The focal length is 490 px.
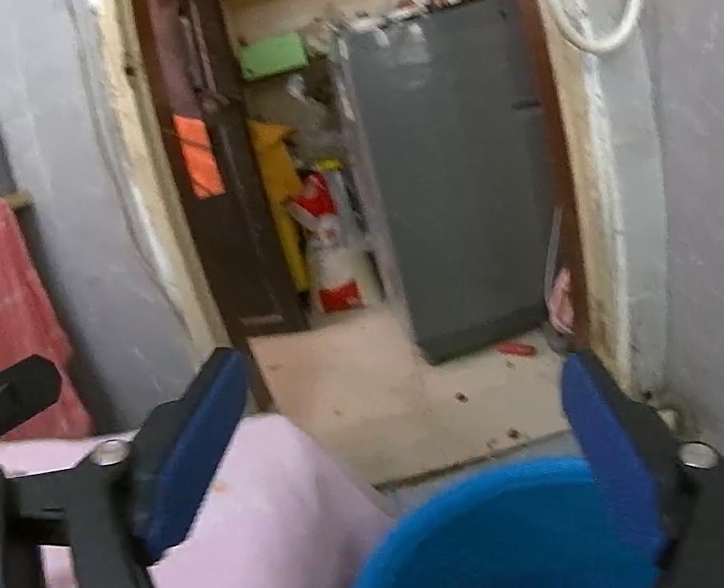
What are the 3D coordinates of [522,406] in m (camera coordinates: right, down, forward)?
(0.351, 0.258, 1.040)

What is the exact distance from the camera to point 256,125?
5.132 feet

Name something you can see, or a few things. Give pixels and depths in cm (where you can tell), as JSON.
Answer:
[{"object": "pink cloth", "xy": [259, 568], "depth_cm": 24.5}, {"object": "open doorway", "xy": [321, 88]}, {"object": "grey fridge", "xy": [449, 168], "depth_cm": 108.3}, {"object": "blue bucket", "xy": [449, 568], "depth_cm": 36.6}]

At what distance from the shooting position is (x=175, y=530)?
0.079 m

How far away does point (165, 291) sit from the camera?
780 millimetres

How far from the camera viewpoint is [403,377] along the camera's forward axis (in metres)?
1.290

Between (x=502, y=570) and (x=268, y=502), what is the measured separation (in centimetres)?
25.0

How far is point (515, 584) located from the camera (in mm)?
411

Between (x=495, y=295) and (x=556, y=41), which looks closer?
(x=556, y=41)

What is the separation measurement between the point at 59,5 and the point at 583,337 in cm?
116.2

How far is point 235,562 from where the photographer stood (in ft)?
0.806

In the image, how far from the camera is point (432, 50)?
3.223ft

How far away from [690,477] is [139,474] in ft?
0.320

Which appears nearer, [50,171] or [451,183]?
[50,171]

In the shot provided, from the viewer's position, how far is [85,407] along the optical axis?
2.748ft

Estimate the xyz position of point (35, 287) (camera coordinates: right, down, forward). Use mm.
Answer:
(-533, 9, 675)

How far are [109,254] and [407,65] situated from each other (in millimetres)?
725

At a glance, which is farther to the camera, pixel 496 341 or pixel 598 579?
pixel 496 341
